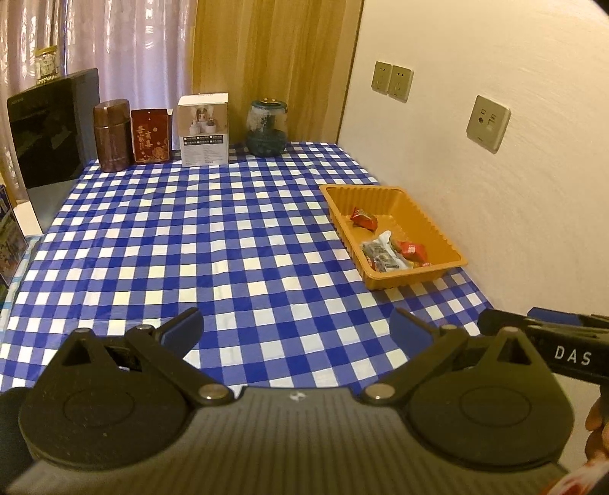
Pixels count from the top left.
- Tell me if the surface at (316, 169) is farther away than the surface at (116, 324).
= yes
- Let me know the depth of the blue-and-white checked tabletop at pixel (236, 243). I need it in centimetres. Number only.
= 51.8
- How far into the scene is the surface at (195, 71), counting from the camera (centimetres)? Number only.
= 68.7
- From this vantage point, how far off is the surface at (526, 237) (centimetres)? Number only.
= 37.3
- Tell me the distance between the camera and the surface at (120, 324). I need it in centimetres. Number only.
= 34.2
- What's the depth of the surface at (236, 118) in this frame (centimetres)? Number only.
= 82.8
